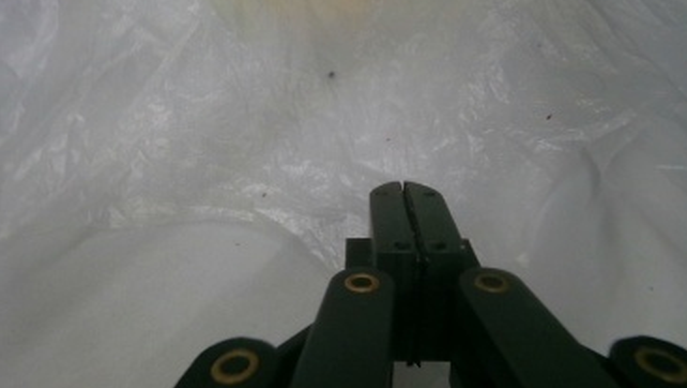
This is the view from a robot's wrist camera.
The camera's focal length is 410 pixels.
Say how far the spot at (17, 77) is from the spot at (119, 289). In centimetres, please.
8.7

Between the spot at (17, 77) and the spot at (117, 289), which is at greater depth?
spot at (17, 77)

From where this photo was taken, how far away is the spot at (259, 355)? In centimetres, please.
6.1

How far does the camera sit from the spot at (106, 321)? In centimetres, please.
10.1

